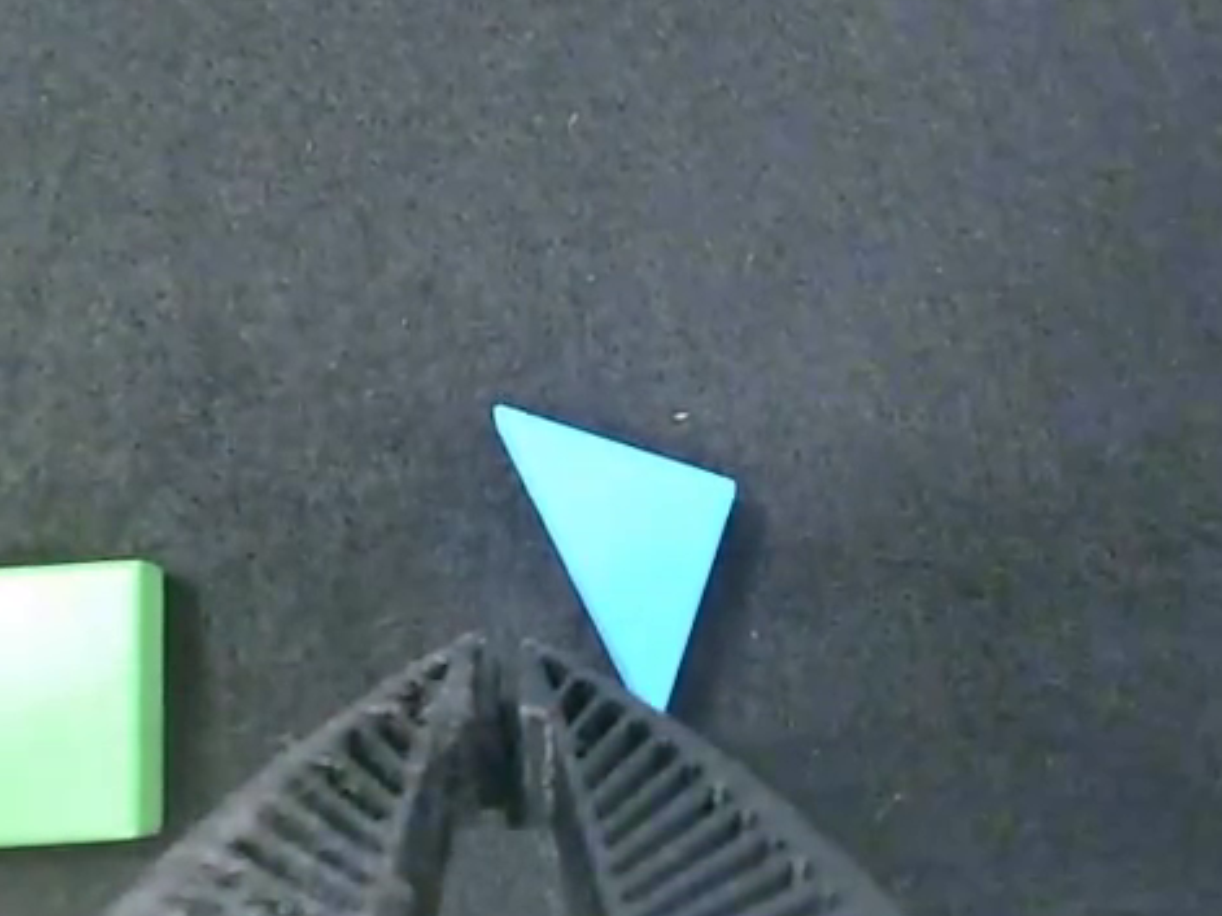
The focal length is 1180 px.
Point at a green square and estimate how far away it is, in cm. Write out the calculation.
Position in the image: (19, 681)
Opposite edges: (14, 569), (14, 844)
Apparent size = 844 - 569 = 275 px
Actual size ≈ 3.5 cm
Depth = focal length · actual size / apparent size = 1180 · 3.5 / 275 = 15.0 cm
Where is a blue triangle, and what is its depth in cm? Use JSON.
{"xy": [636, 520], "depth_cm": 15.4}
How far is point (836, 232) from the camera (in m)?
0.169
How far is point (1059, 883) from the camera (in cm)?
15.4
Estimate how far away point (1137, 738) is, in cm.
15.7
